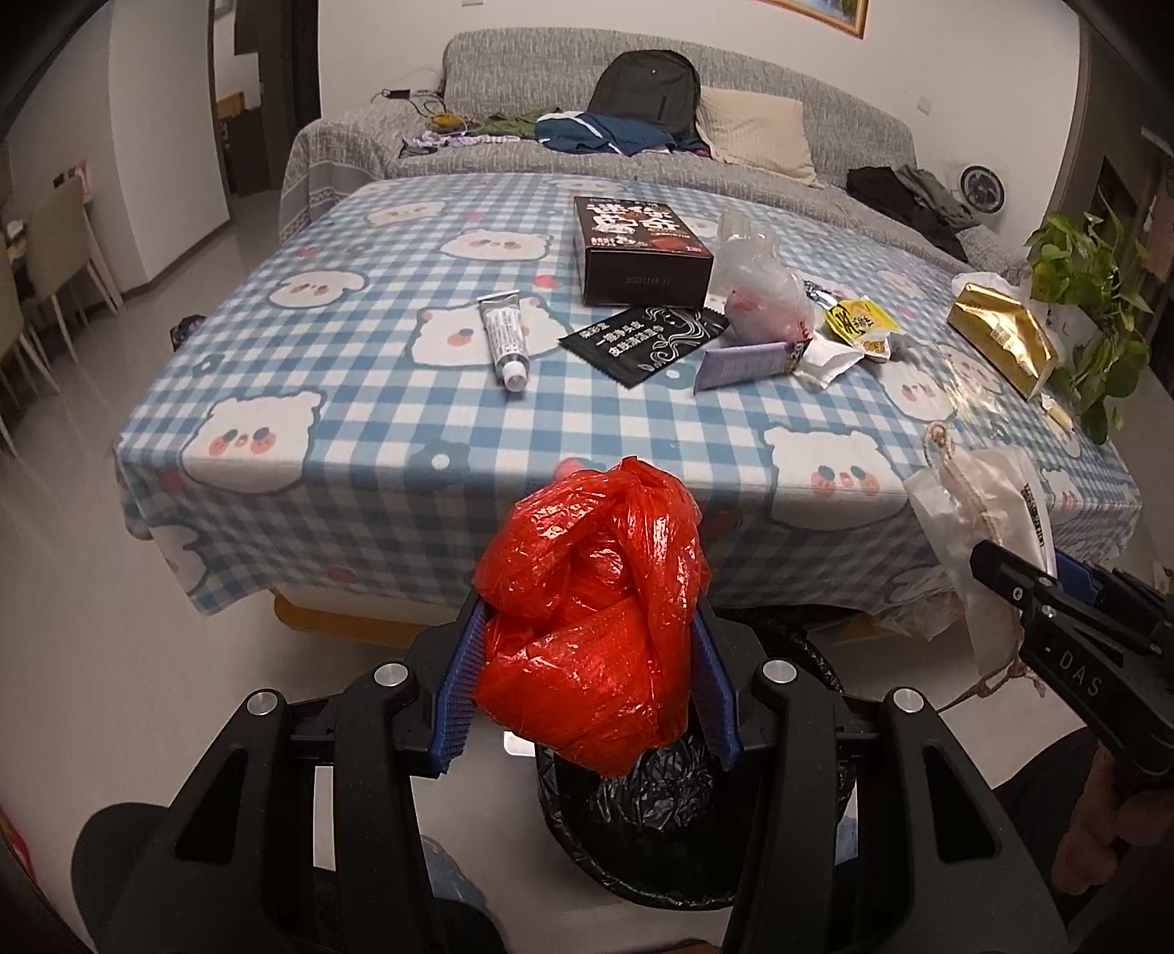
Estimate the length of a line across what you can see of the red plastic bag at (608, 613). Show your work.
Real size ≈ 4.6 cm
Edges: (482, 595), (688, 626)
Size in pixels = √((688 - 482)² + (626 - 595)²) = 208 px
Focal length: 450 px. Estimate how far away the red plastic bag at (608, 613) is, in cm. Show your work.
Distance from the camera = focal length · real size / size in pixels = 450 · 4.6 / 208 = 10.0 cm
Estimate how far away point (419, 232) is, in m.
0.395
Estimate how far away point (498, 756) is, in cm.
50.8
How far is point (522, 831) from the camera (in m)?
0.444
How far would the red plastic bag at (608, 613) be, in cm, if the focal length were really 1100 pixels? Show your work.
Distance from the camera = focal length · real size / size in pixels = 1100 · 4.6 / 208 = 24.3 cm
